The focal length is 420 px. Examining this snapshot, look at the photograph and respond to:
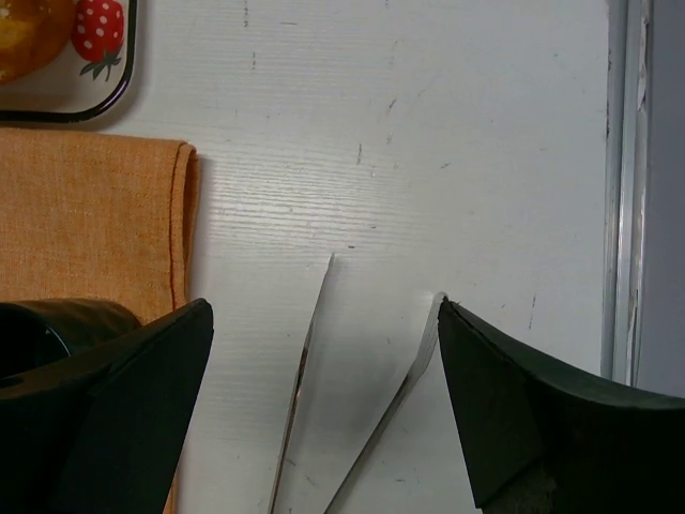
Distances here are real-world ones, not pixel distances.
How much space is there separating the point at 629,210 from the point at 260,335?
11.85 inches

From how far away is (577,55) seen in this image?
1.056 feet

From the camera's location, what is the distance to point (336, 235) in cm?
30.8

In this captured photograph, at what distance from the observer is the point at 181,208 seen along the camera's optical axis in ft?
0.897

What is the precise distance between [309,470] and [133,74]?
316 millimetres

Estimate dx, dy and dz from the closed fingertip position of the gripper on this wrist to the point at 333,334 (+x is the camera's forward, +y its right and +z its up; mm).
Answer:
(156, -1, -35)

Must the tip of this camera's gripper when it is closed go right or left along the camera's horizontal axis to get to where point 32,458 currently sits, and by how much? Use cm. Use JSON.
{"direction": "left", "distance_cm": 4.2}

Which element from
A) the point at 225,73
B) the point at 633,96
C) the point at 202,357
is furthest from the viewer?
the point at 633,96

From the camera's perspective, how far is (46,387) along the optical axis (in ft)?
0.236

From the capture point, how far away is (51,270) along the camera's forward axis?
29.1 cm

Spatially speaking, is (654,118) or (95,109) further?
(654,118)

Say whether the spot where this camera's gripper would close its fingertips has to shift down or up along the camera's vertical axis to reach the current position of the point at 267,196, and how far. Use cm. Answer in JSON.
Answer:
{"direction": "up", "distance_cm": 6.6}

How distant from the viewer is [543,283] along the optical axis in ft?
1.031

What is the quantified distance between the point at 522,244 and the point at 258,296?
20.1cm

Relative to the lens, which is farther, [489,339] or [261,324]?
[261,324]

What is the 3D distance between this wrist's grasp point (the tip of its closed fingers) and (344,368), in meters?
0.167

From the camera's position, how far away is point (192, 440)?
300 millimetres

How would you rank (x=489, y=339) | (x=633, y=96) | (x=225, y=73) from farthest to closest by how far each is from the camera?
(x=633, y=96), (x=225, y=73), (x=489, y=339)

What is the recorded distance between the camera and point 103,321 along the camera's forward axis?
25.0 cm

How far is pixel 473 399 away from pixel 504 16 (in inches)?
12.59

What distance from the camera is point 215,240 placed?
304 mm

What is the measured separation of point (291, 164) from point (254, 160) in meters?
0.028

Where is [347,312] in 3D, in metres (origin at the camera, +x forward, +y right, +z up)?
(0.307, 0.003, -0.035)

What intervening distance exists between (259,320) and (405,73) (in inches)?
8.41

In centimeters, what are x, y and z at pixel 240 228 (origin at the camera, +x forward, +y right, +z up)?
(30.6, -7.5, 2.5)

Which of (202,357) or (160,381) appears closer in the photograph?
(160,381)

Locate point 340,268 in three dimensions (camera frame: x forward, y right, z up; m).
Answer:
(0.307, -0.001, -0.004)
